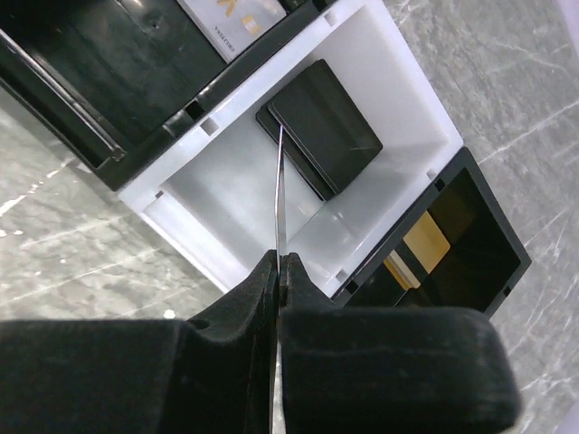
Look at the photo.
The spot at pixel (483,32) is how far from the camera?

~13.3 inches

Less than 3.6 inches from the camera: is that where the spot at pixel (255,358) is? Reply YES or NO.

YES

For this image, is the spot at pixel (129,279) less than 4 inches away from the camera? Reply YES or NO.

NO

